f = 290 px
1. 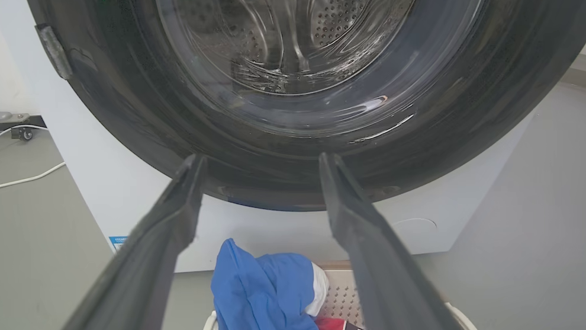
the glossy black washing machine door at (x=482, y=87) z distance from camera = 30.6 cm.
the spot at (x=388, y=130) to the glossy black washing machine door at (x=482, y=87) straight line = 10.1 cm.
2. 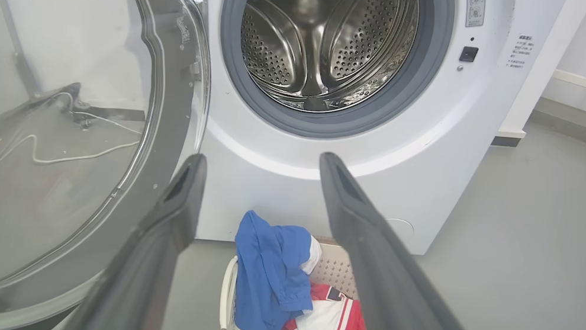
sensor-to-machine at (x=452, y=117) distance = 50.6 cm.
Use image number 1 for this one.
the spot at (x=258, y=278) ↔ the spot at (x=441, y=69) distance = 33.0 cm.
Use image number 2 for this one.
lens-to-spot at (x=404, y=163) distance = 54.8 cm.
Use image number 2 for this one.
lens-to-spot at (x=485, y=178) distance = 106.3 cm.
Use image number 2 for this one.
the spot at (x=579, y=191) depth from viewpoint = 105.7 cm.
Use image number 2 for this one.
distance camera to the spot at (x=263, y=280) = 49.7 cm.
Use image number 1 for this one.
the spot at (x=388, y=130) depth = 34.3 cm.
